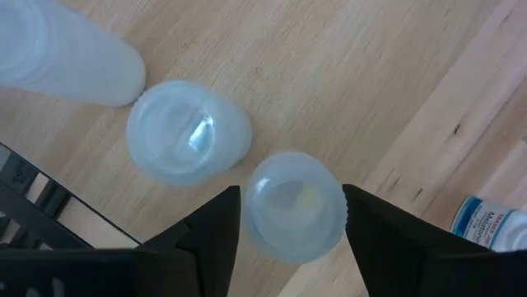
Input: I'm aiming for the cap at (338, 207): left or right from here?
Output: Right
